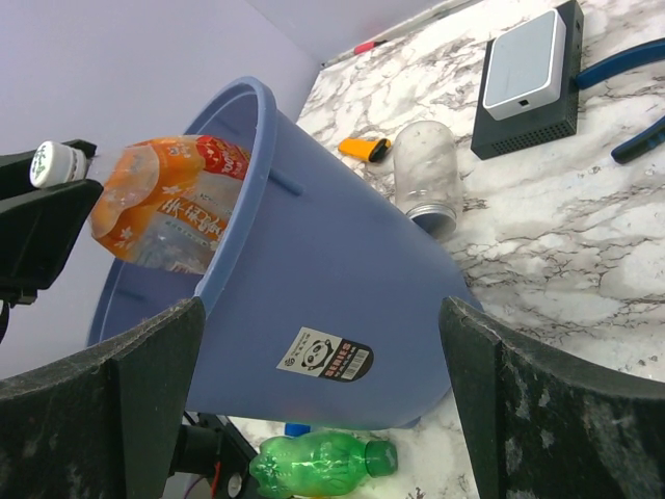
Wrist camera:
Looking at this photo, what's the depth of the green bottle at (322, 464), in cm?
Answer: Around 39 centimeters
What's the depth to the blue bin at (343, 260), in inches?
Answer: Around 10 inches
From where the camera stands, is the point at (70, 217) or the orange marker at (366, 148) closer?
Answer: The point at (70, 217)
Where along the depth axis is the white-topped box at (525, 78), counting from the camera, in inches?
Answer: Around 16 inches
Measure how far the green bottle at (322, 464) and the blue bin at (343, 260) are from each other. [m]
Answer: Around 0.25 meters
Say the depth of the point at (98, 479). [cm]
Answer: Around 8 centimeters
